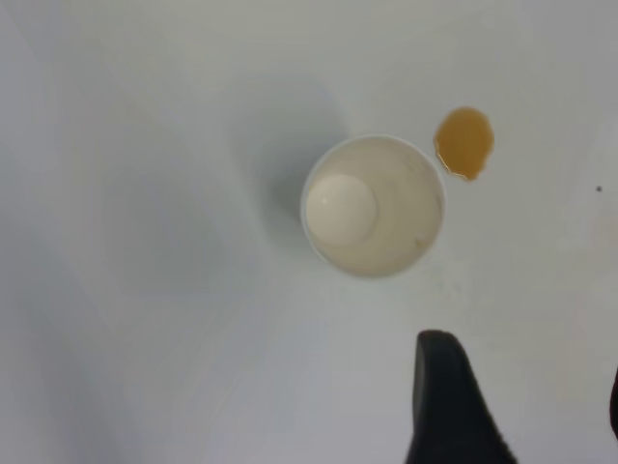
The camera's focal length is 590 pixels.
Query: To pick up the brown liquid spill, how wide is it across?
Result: 4.7 cm or so.
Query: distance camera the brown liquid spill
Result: Roughly 48.4 cm.
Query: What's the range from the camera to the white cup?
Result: It's roughly 47.1 cm from the lens.
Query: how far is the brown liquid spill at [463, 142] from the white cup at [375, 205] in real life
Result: Straight line: 9.1 cm.
